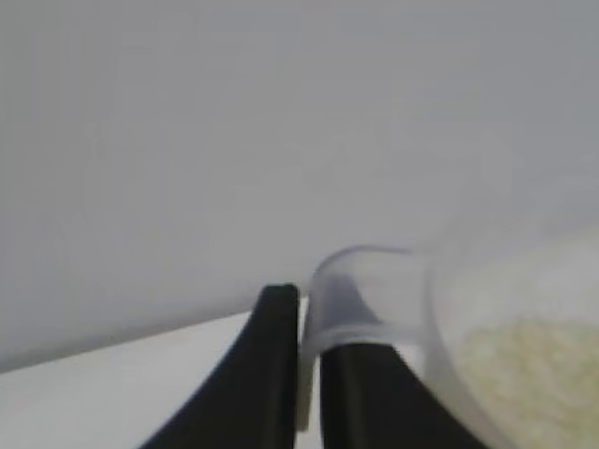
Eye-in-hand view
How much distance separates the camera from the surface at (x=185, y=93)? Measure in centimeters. approx. 35.8 cm
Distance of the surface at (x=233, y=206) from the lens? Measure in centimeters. approx. 39.7 cm
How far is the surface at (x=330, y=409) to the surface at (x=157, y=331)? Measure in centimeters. approx. 34.7 cm
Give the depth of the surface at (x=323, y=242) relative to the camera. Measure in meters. approx. 0.427 m
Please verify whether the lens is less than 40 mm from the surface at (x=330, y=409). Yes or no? no
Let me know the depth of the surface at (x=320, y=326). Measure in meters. approx. 0.106 m
